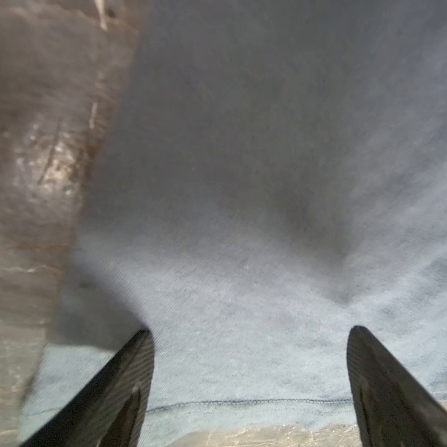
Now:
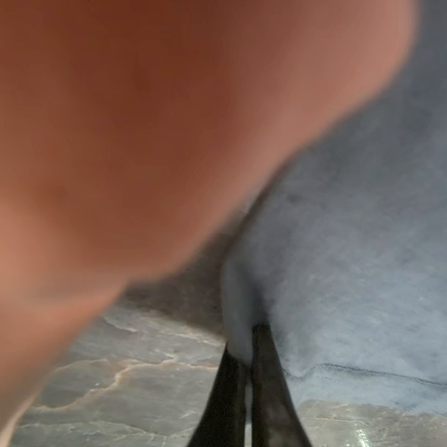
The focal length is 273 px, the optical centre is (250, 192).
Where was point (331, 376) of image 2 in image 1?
[213, 416]
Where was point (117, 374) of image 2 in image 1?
out of view
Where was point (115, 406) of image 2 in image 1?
out of view
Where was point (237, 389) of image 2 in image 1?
on the gripper
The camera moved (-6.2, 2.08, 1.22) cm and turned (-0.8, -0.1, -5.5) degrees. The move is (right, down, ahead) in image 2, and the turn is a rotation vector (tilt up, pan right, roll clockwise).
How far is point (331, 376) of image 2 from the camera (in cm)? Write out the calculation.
In image 1: (213, 416)
Lens distortion: small, but non-square pixels can throw off triangulation
Depth by eye ≈ 11.9 cm
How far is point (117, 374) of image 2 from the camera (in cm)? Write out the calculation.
In image 1: out of view, so can't triangulate
Depth by eye ≈ 9.4 cm
